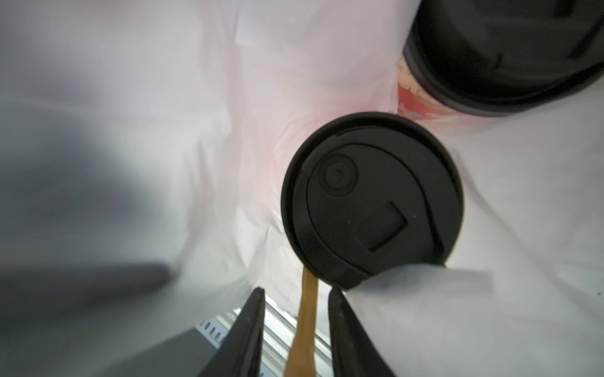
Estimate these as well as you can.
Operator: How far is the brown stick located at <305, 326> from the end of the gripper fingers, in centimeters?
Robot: 1.2 cm
